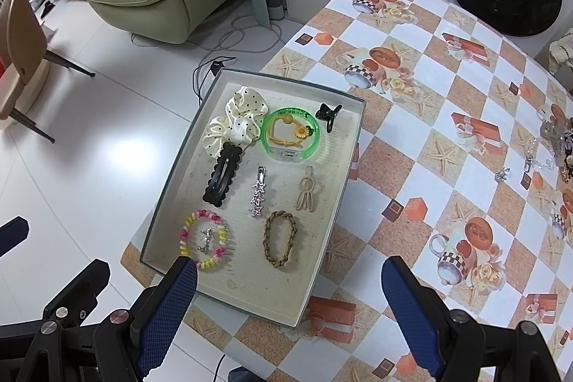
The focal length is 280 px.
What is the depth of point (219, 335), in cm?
30.0
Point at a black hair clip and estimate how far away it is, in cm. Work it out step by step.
Location: (229, 156)
Endpoints: (211, 204), (234, 145)
Apparent size = √((234 − 211)² + (204 − 145)²) = 63 px
Physical size ≈ 7.9 cm
Depth = focal length × physical size ÷ apparent size = 280 × 7.9 ÷ 63 = 35.1 cm
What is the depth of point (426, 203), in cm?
32.3
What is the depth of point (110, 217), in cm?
96.9
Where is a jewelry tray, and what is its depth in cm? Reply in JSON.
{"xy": [242, 281], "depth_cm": 31.5}
